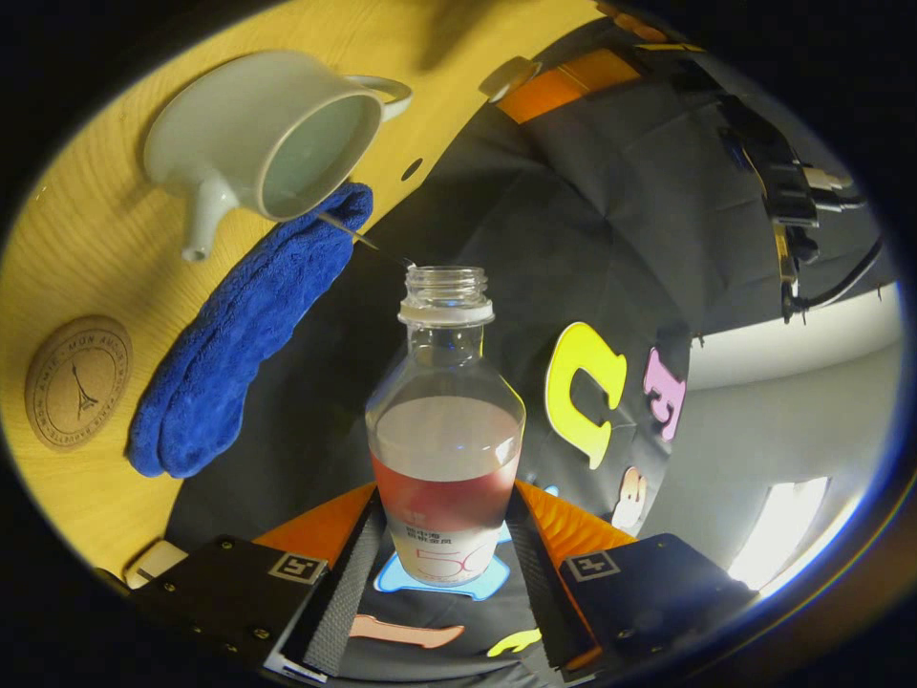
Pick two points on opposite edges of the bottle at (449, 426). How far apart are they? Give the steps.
True span ≈ 5.0 cm
Opposite edges: (367, 426), (523, 426)
Apparent span = 523 - 367 = 156 px
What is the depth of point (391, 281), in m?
0.52
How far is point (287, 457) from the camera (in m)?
0.37
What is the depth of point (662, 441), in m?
0.84
